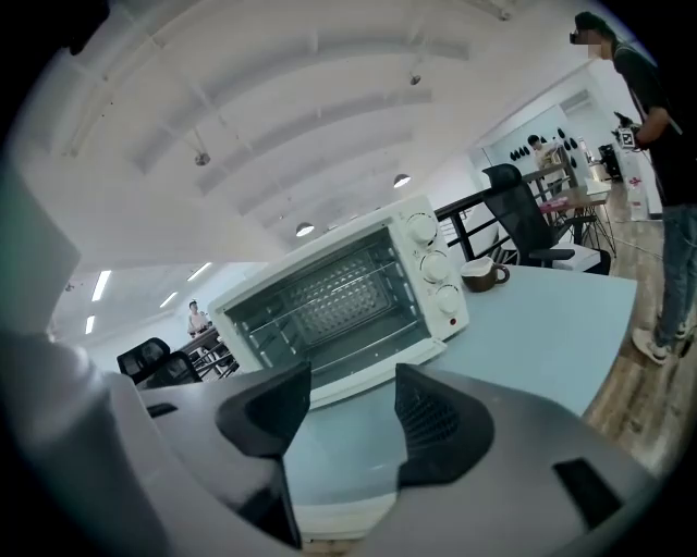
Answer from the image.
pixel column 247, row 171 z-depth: 2.669 metres.
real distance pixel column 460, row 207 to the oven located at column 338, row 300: 1.024 metres.
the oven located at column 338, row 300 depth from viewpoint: 0.509 metres.
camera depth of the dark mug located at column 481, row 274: 0.353 metres.
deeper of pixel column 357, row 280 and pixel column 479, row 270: Pixel column 357, row 280.
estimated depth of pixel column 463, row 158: 3.310 metres.
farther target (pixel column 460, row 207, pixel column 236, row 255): Pixel column 236, row 255.
